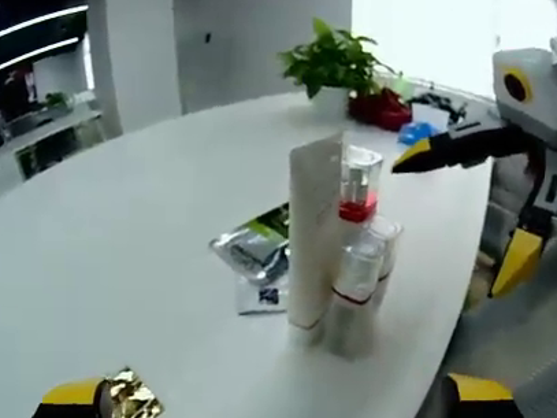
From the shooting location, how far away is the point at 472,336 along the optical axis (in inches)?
9.46

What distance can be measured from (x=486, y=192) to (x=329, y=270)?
1.912 feet

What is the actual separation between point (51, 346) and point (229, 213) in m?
0.325

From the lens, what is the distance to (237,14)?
2392 mm

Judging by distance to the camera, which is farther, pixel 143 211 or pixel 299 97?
pixel 299 97

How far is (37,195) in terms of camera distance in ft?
1.964

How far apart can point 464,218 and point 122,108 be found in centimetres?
269.7

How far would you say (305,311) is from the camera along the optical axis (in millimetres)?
221

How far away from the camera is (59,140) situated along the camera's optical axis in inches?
91.34

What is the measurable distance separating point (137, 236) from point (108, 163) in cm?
45.3

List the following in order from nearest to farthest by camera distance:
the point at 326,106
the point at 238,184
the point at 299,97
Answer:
the point at 238,184 → the point at 326,106 → the point at 299,97

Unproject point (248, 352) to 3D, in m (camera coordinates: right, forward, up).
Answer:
(-0.028, 0.244, -0.132)

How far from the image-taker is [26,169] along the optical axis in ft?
7.441

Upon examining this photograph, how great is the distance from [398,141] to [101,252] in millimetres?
813

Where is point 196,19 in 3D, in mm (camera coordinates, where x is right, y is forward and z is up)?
(-850, 2607, 2122)

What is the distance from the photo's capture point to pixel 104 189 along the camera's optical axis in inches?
22.40

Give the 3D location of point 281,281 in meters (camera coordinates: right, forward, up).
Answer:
(0.003, 0.322, -0.082)

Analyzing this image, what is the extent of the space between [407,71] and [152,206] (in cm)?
212.8

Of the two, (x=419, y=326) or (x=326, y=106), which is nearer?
(x=419, y=326)

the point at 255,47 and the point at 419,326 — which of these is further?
the point at 255,47

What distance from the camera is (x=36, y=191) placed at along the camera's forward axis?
62.7 centimetres

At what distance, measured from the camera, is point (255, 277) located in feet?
1.082

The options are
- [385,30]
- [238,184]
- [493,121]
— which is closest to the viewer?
[493,121]
